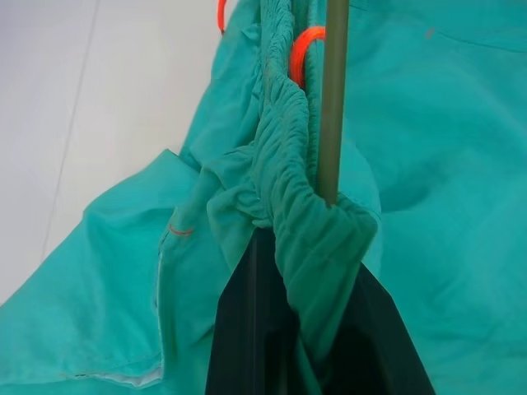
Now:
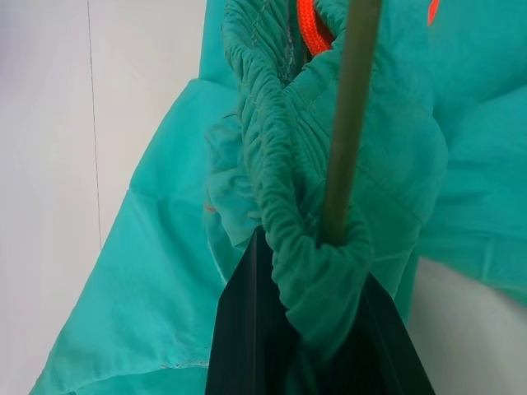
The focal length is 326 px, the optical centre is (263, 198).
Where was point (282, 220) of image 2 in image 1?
moved
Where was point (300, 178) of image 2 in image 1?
moved
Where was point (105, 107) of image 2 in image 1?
[85, 119]
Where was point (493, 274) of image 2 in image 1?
hidden
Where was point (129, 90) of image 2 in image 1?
[113, 112]
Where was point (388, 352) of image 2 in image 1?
on the gripper
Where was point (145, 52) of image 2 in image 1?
[136, 85]
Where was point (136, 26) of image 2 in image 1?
[133, 64]
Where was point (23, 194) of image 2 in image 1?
out of view
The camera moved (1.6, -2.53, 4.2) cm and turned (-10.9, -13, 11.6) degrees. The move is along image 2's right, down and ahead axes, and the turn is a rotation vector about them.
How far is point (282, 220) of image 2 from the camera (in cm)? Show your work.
Same point in image 1: it moved, so can't triangulate
Estimated depth: about 6.2 cm
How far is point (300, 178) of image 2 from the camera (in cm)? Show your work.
Same point in image 1: it moved, so can't triangulate
Estimated depth: about 6.9 cm
